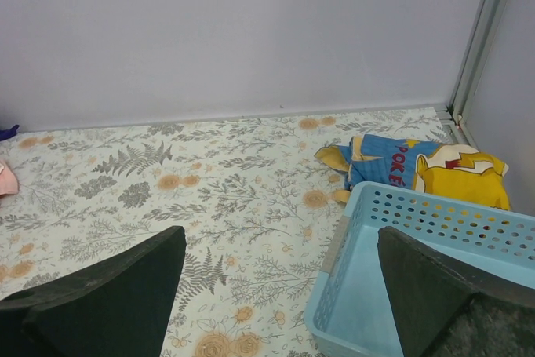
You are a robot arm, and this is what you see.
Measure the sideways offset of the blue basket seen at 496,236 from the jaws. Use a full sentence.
Seen from the wrist camera, the blue basket seen at 496,236 is offset from the fingertips by 25.8 cm right.
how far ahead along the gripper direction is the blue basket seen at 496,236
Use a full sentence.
Looking down the gripper's axis, the fingertips are behind the blue basket seen at 496,236 by 13.8 cm.
